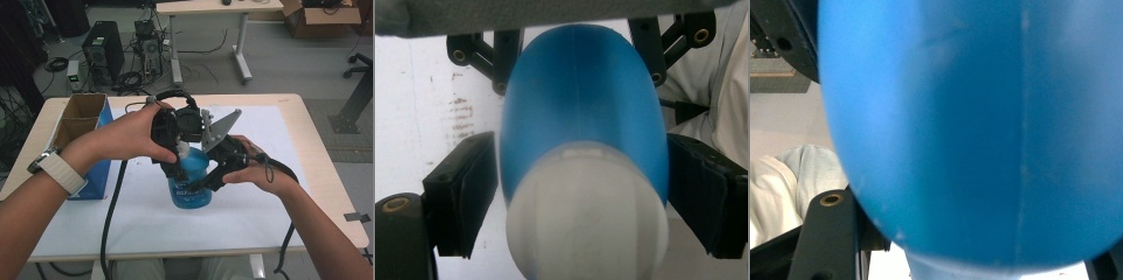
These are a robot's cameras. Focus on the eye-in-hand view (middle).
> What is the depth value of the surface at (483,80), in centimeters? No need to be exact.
Roughly 33 cm.
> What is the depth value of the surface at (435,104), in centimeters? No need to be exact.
Roughly 33 cm.
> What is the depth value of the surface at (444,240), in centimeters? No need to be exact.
Roughly 9 cm.
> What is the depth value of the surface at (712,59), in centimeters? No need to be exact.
Roughly 42 cm.
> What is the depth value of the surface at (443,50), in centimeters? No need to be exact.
Roughly 33 cm.
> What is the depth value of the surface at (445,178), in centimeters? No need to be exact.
Roughly 9 cm.
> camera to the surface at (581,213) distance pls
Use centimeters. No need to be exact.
Roughly 4 cm.
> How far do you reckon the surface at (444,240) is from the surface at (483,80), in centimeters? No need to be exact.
Roughly 27 cm.
